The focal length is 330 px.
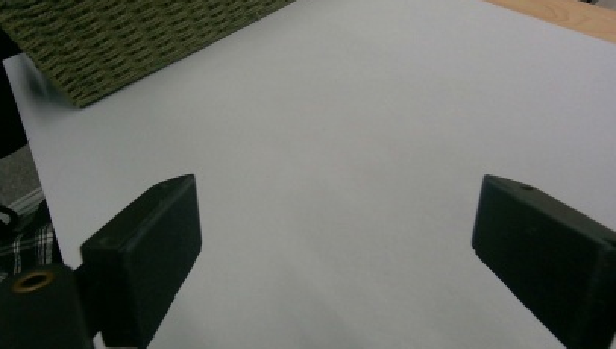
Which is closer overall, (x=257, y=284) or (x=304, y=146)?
(x=257, y=284)

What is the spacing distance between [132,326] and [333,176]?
21.1 centimetres

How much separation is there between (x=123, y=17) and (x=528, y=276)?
1.308 ft

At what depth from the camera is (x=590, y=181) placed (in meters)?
0.235

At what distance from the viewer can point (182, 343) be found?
0.671 ft

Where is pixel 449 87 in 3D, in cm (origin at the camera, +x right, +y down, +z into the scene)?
(13.3, -8.2, 31.1)

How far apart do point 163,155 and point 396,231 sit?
0.216 metres

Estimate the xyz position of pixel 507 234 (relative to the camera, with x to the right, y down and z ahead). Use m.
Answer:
(0.051, 0.015, 0.084)

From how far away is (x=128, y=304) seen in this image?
0.209ft

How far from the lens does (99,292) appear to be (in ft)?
0.207

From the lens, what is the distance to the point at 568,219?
0.070 m

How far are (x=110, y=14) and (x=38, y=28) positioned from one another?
0.062 m

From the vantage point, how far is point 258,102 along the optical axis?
0.331 m

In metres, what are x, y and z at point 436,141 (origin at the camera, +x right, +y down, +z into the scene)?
(0.106, -0.027, 0.274)

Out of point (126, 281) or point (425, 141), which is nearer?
point (126, 281)

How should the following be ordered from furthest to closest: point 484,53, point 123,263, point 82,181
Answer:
point 484,53 → point 82,181 → point 123,263

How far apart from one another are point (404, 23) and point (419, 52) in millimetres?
58

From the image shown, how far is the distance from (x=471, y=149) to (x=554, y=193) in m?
0.064

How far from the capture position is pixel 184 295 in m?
0.223

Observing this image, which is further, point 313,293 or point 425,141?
point 425,141

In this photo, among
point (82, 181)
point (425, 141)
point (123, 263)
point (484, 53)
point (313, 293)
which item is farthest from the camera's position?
point (484, 53)

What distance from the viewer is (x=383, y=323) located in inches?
7.78

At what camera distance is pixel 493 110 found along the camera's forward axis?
287 millimetres
